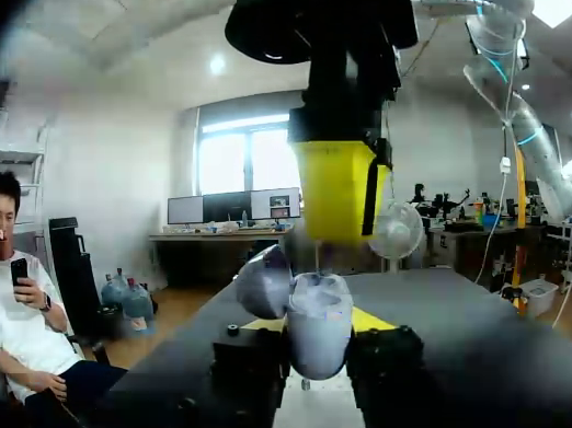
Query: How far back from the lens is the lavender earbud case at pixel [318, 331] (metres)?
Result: ~0.077m
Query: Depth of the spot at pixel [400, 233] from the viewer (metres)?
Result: ~1.000m
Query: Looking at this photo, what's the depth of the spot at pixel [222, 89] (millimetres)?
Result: ~2619mm
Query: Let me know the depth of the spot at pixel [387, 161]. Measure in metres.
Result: ~0.100m
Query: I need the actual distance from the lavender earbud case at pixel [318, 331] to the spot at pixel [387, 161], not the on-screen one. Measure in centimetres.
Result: ~8.1cm
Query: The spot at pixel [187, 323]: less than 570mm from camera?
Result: yes
